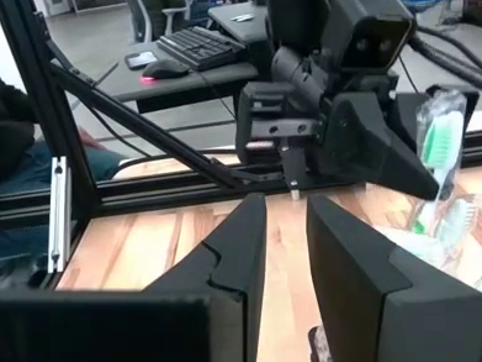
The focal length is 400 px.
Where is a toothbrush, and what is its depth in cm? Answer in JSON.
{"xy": [446, 129], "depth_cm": 20.2}
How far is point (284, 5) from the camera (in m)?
0.32
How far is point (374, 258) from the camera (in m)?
0.07
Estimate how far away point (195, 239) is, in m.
0.53
